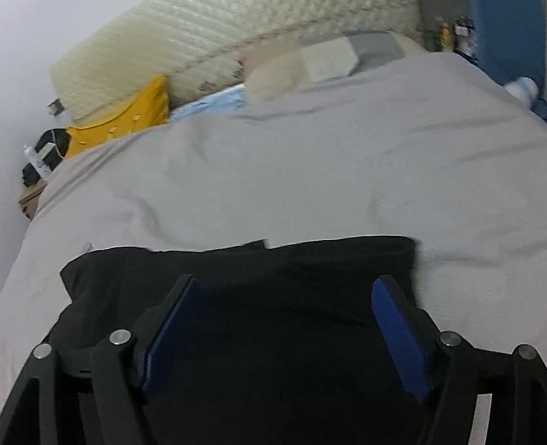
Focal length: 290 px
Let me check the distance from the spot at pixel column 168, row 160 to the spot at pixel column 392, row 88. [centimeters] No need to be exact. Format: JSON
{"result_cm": 63}
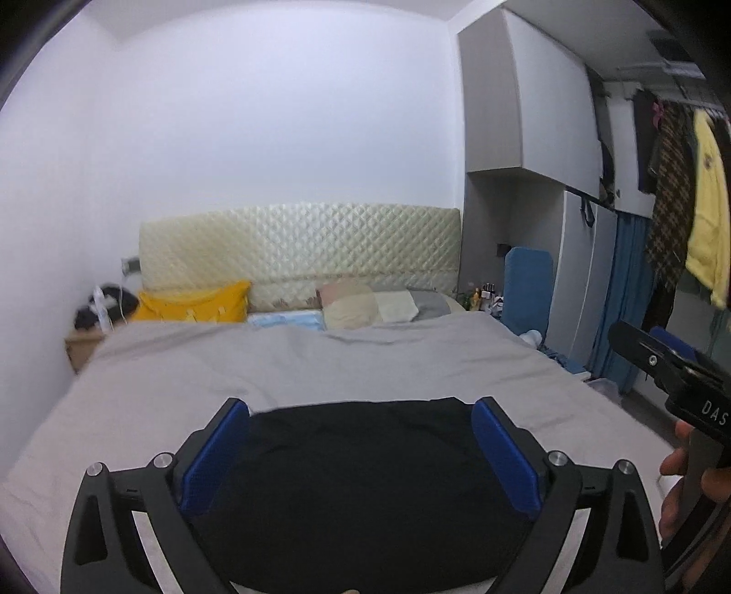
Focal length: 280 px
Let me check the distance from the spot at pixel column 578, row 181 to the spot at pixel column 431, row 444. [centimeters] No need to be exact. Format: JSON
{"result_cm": 155}
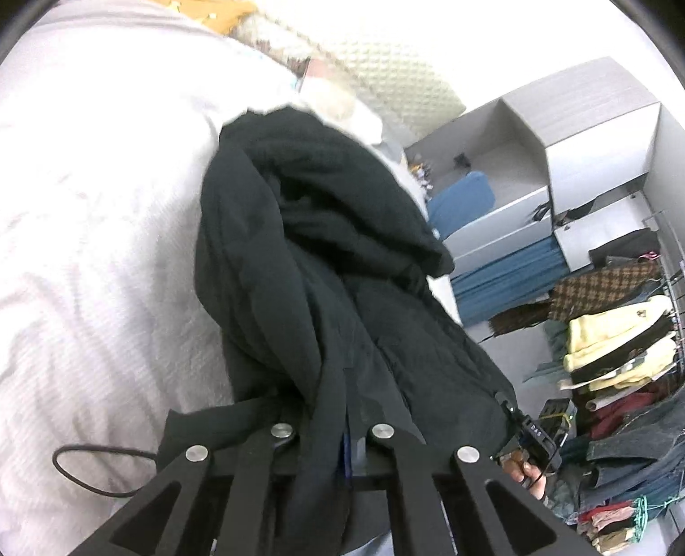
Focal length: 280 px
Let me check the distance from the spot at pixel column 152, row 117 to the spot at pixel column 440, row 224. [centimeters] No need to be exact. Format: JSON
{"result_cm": 139}
